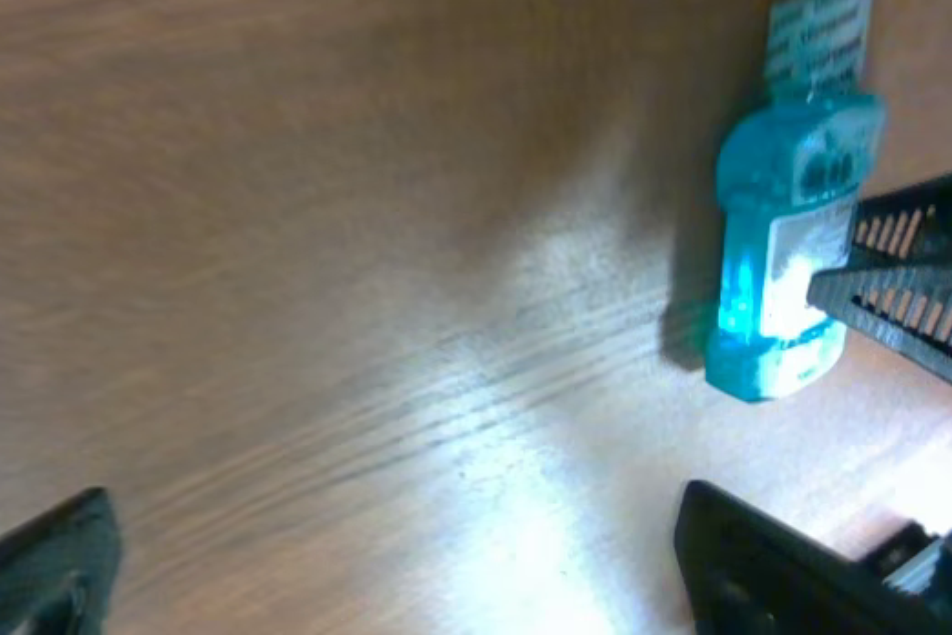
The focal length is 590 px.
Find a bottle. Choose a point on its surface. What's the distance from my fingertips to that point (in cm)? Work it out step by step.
Where the fingertips would meet: at (395, 517), depth ≈ 9.5 cm
Bottle: at (797, 154), depth ≈ 23.6 cm
Forward = object depth - fingertip depth = 23.6 - 9.5 = 14.1 cm
Right of the fingertips ≈ 16.0 cm
Down from the fingertips ≈ -9.5 cm
Total distance = sqrt(forward^2 + right^2 + down^2) = sqrt(14.1^2 + 16.0^2 + (-9.5)^2) = 23.3 cm
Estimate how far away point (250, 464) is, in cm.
21.0
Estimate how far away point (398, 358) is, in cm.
22.1
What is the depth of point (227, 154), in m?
0.172
